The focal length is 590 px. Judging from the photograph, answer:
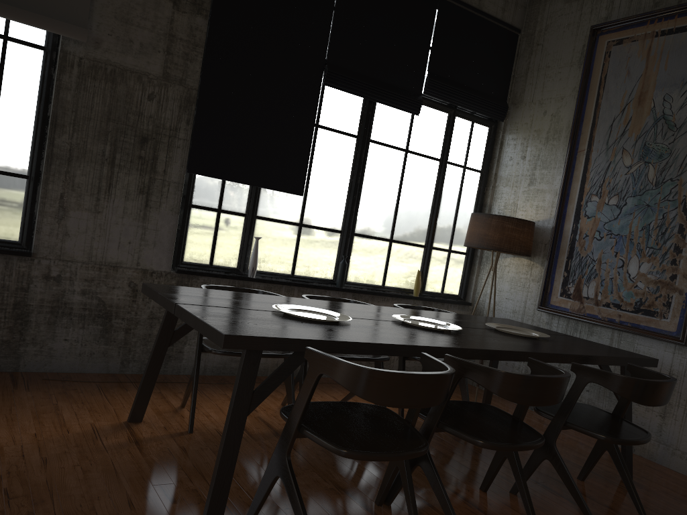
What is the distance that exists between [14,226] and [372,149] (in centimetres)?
357

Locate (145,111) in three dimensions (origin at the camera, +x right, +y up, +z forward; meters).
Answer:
(-1.71, 1.43, 5.14)

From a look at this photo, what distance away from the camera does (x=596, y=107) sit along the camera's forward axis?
624cm

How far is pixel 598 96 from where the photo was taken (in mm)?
6241

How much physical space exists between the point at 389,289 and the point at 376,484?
330cm

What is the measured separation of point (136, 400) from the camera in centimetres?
419

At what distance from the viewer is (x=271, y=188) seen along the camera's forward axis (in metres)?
5.88

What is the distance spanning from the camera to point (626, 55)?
19.7ft

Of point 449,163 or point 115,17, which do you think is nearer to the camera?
point 115,17

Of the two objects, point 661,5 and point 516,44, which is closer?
point 661,5

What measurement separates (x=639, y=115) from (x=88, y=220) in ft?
17.2

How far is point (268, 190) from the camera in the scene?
19.5 ft

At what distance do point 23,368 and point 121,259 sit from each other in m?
1.19

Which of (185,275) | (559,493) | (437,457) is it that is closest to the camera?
(559,493)

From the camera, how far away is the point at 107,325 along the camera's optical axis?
5.23m

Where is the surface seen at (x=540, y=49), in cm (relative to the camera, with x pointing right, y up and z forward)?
(233, 270, 705)

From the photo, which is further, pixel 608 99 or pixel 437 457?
pixel 608 99

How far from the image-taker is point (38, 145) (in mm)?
4812

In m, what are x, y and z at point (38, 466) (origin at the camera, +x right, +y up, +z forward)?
(-1.70, -1.06, 3.32)

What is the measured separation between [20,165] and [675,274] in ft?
18.7

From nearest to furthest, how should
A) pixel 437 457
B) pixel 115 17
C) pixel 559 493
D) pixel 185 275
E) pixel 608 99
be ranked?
pixel 559 493, pixel 437 457, pixel 115 17, pixel 185 275, pixel 608 99

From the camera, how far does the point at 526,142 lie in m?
7.08

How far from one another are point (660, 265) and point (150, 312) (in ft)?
15.4
